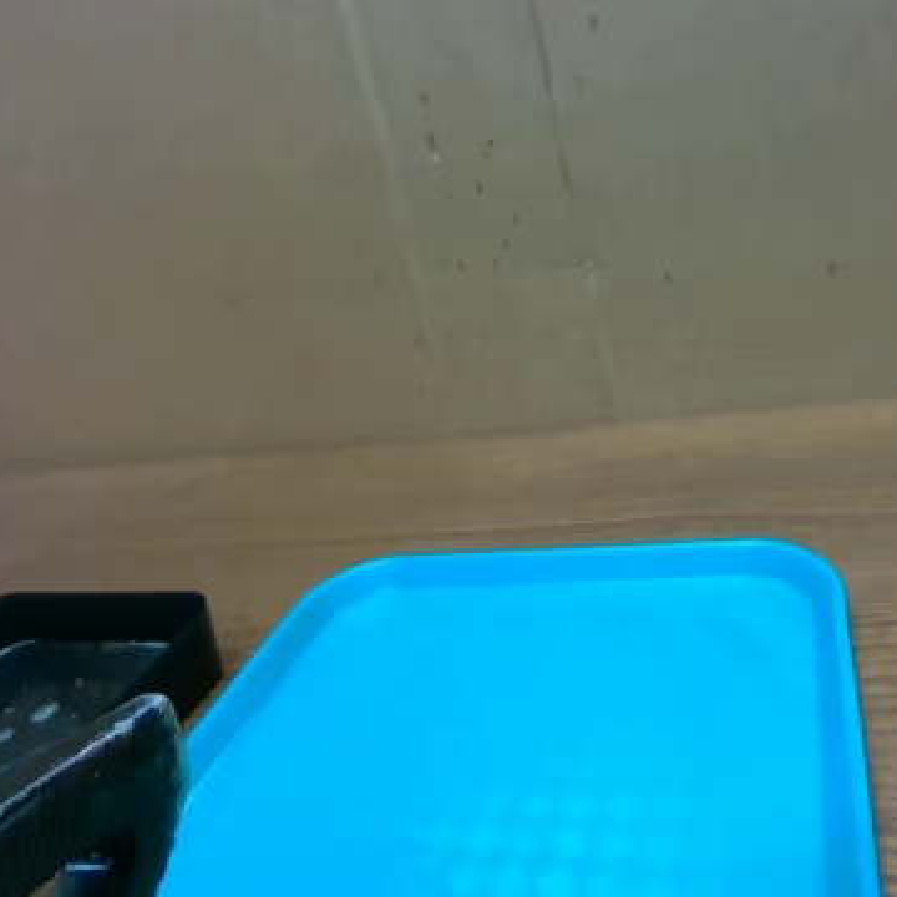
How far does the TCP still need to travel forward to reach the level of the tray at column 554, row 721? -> 20.0 centimeters.
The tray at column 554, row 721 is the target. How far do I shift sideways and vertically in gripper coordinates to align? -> Left: 0.6 centimeters, then down: 18.6 centimeters.
